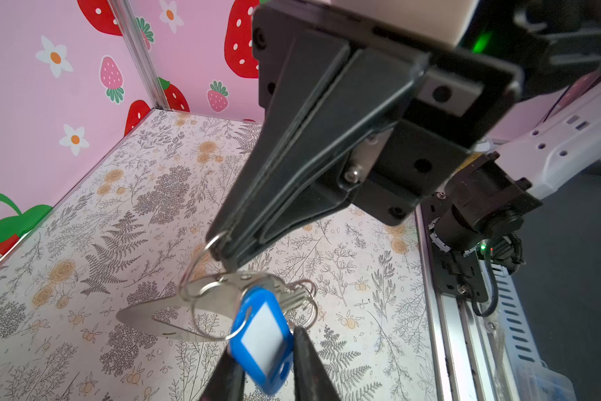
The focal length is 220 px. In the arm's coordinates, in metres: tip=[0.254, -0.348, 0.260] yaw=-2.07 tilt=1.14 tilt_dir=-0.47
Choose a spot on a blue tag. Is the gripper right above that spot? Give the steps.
Blue tag: at (264, 342)
Where the gripper would land: (269, 340)
Error right in the image ≈ 0.000 m
Error up in the image ≈ -0.004 m
Image right, in the arm's axes = (cos(yaw), sin(yaw)) = (cos(-2.07), sin(-2.07)) = (-0.479, -0.878)
Image up, in the arm's axes = (-sin(yaw), cos(yaw)) = (0.878, -0.479)
Move = error right × image right + error up × image up = 0.000 × (-0.479, -0.878) + (-0.004) × (0.878, -0.479) = (-0.004, 0.002) m
Goal = tip + move = (0.254, -0.348) + (-0.004, 0.002) = (0.250, -0.346) m
Distance to move = √((-0.004)² + 0.002²) = 0.004 m
Lined up (within 0.02 m)? 0.004 < 0.02, so yes
